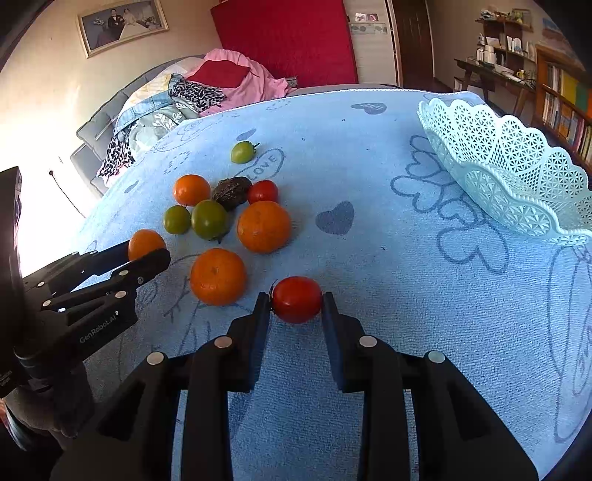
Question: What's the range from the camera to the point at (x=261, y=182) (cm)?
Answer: 20

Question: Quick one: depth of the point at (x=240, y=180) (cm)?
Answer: 20

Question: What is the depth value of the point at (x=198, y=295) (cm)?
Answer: 14

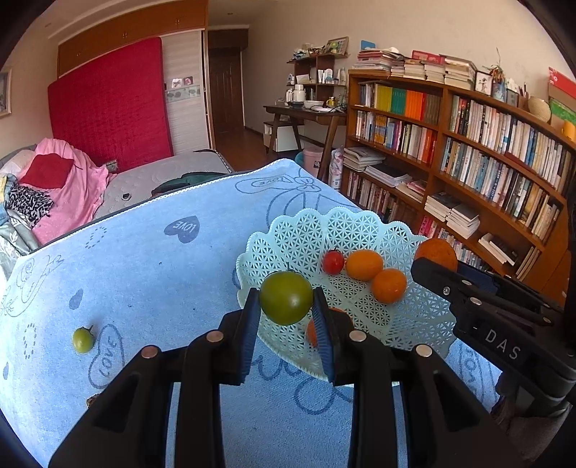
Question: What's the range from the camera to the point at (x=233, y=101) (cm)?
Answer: 445

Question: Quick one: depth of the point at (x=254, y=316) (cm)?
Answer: 10

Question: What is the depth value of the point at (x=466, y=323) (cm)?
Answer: 7

